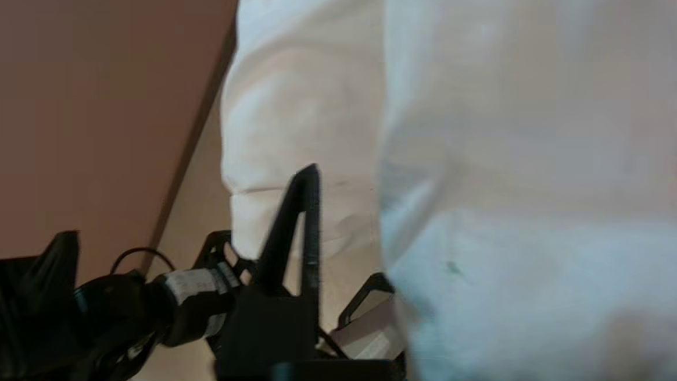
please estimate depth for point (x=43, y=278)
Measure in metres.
Roughly 0.296 metres
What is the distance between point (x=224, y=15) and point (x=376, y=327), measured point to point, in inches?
Roughly 44.2 inches
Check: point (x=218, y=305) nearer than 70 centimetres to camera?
Yep
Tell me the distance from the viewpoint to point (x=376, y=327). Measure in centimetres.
Roughly 65.8 centimetres
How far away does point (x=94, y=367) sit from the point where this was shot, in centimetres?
Roughly 33.7 centimetres
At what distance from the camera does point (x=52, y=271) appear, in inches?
Roughly 11.5 inches
